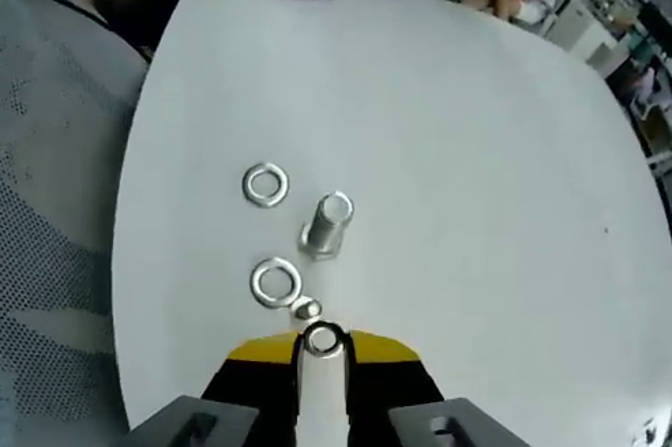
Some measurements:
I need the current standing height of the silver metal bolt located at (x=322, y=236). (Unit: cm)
6.8
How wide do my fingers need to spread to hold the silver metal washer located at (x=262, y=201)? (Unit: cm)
3.5
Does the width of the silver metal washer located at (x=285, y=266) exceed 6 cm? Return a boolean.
False
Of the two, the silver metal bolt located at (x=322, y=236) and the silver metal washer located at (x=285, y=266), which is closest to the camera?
silver metal bolt
